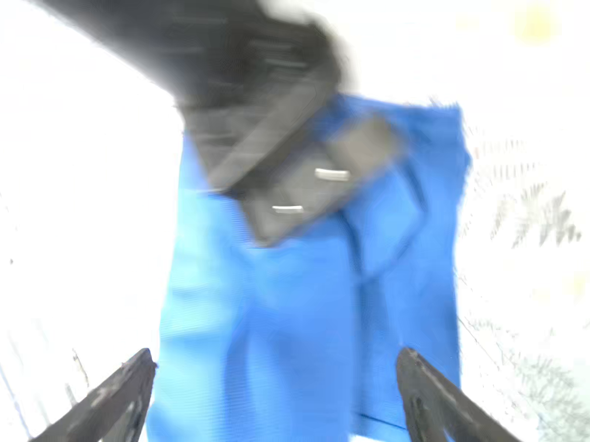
- Looking at this photo, what's the depth of point (35, 418)?
- 8 inches
- Which one is closer up, point (434, 390) or point (158, 158)?
- point (434, 390)
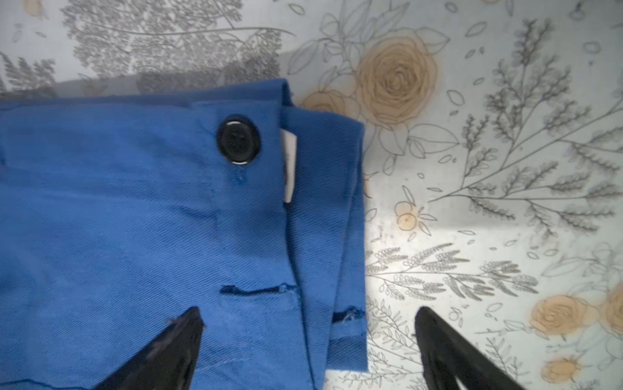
- Looking at this photo, what's the depth of point (178, 51)?
- 5 inches
